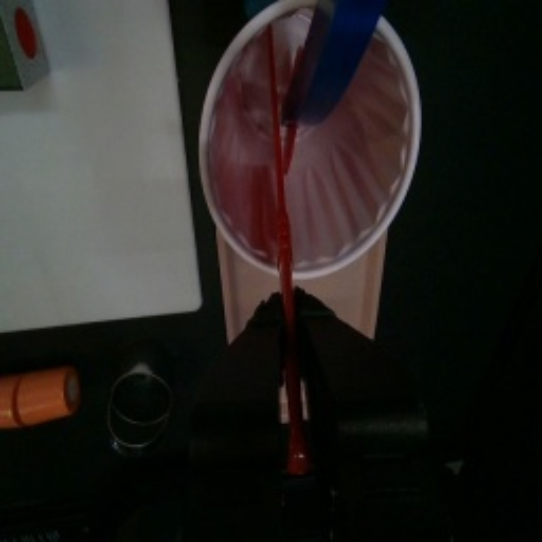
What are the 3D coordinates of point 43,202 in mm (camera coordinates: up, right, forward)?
(41, -180, 256)

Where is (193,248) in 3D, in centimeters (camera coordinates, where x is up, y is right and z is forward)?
(1.5, -7.0, 29.3)

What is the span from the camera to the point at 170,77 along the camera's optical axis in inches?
9.10

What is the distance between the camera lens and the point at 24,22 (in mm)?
196

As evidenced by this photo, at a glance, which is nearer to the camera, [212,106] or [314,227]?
[212,106]

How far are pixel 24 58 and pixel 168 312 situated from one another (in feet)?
0.597

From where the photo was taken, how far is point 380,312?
358 mm

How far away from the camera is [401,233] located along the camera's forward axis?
0.318m

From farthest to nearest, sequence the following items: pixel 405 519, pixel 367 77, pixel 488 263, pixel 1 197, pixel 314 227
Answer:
pixel 488 263 → pixel 1 197 → pixel 314 227 → pixel 367 77 → pixel 405 519

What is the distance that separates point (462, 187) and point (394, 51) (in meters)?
0.210

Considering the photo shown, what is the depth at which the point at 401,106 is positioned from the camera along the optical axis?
15.1 cm

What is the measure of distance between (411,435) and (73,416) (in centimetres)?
39.6

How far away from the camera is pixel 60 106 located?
0.753ft

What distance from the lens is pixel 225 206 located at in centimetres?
17.1

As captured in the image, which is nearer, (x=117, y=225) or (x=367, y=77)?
(x=367, y=77)

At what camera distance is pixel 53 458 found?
1.273 feet

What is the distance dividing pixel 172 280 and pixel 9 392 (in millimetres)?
172

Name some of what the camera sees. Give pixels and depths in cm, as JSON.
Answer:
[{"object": "sushi roll", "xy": [24, 45], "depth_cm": 19.5}]
